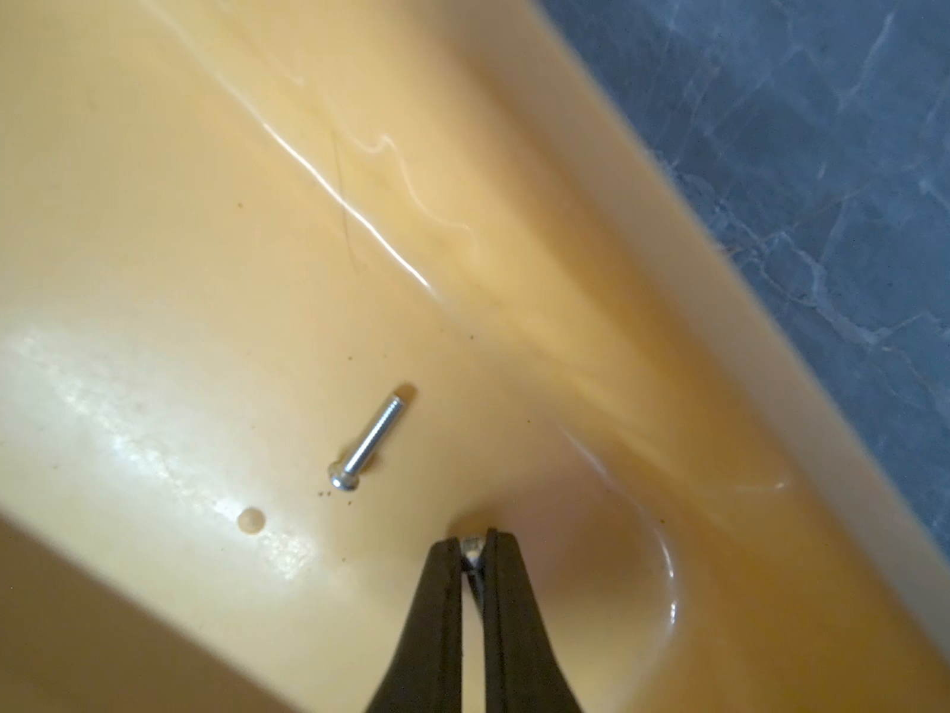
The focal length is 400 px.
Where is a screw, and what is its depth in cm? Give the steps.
Location: (347, 469)
Opposite edges: (336, 488), (392, 394)
Span in the image = √((392 - 336)² + (488 - 394)²) = 109 px
True span ≈ 2.5 cm
Depth = focal length × true span / span in the image = 400 × 2.5 / 109 = 9.2 cm
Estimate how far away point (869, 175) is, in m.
0.105
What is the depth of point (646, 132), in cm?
9.5
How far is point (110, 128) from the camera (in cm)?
7.8
